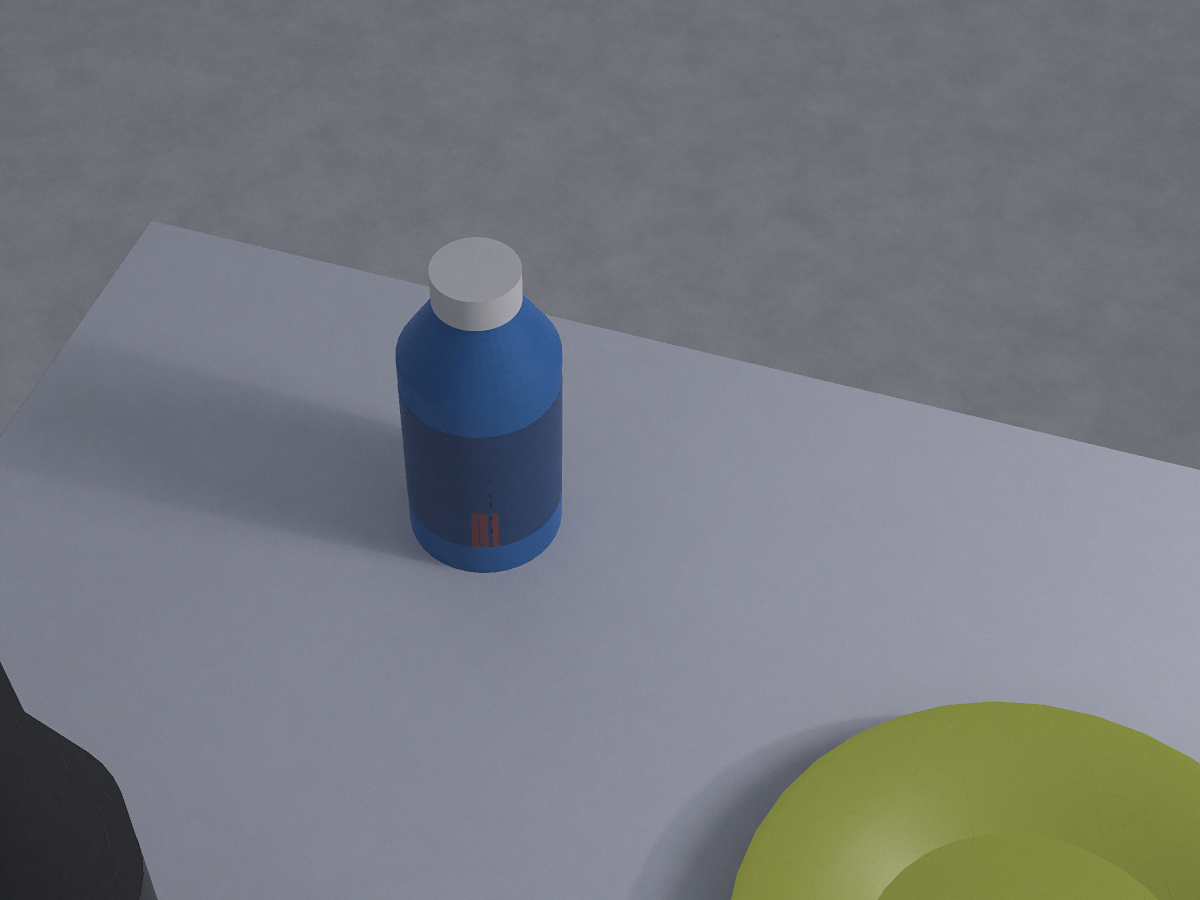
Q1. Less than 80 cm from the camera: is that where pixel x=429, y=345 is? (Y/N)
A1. Y

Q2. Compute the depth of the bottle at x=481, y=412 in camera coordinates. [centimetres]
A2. Roughly 62.0 cm.

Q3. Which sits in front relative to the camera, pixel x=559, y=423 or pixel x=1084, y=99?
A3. Pixel x=559, y=423 sits closer.

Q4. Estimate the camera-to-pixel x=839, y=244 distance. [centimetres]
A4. Somewhere near 218.9 cm.

